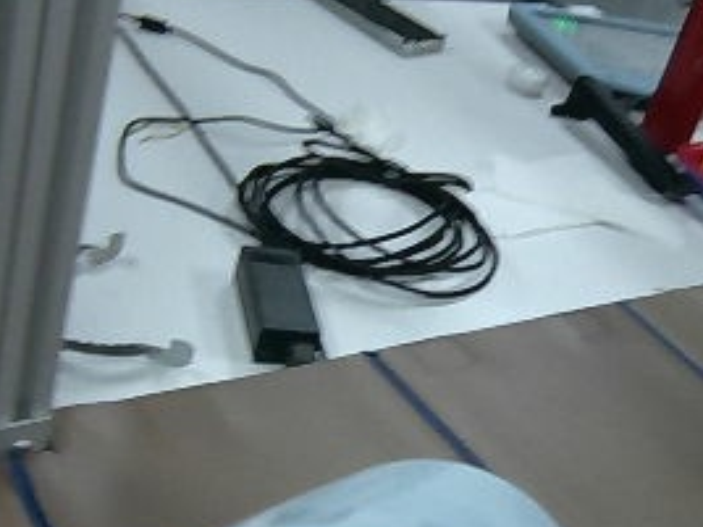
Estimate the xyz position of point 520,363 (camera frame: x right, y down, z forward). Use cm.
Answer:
(11.2, 6.6, 80.5)

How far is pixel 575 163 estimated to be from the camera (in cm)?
128.6

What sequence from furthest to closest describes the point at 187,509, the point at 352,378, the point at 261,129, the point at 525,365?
the point at 261,129 > the point at 525,365 > the point at 352,378 > the point at 187,509

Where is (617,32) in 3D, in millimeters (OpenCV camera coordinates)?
(349, -305, 1593)

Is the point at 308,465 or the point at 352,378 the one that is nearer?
the point at 308,465

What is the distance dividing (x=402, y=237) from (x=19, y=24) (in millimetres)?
590

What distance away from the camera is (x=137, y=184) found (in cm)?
102.4

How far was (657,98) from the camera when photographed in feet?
4.500

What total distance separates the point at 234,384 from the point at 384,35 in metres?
0.789

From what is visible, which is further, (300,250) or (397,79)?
(397,79)

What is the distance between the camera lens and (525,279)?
1058mm

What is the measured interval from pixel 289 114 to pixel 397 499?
1.051 m

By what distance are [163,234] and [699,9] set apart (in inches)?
26.38

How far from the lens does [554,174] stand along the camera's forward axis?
49.30 inches

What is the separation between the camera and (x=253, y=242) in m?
0.996

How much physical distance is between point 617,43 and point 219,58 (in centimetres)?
55.5

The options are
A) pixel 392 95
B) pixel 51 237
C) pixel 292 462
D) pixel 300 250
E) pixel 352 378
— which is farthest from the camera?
pixel 392 95

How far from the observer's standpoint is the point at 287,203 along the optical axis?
1.051m

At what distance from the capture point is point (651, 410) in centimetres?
79.7

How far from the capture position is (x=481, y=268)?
41.35 inches

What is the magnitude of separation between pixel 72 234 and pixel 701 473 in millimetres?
417

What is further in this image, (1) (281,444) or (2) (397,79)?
(2) (397,79)

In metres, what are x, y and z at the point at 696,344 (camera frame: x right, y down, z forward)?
(0.257, 0.060, 0.884)
